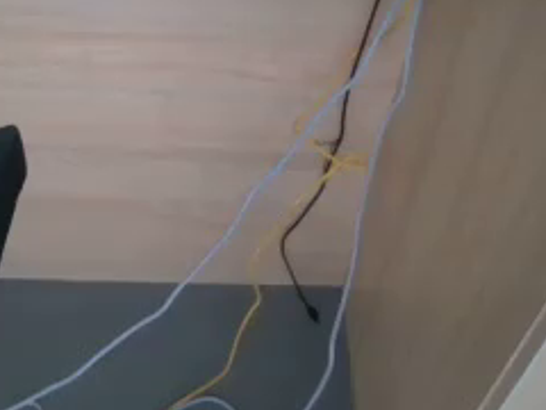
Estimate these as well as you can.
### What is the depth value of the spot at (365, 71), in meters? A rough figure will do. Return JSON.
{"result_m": 0.97}

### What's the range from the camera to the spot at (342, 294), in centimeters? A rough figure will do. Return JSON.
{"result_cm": 131}

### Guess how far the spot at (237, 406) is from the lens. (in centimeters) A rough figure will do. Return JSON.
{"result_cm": 119}

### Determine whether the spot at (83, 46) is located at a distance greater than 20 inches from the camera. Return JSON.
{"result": true}

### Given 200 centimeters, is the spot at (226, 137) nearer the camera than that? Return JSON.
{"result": true}

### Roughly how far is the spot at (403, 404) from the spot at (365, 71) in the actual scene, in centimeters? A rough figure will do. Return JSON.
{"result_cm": 42}

